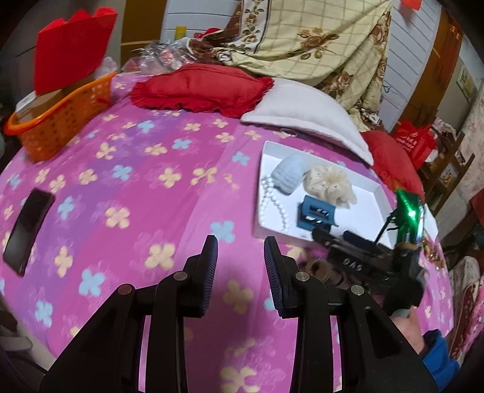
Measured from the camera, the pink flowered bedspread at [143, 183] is 27 cm away.
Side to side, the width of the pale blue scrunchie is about 5 cm.
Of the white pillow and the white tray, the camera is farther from the white pillow.
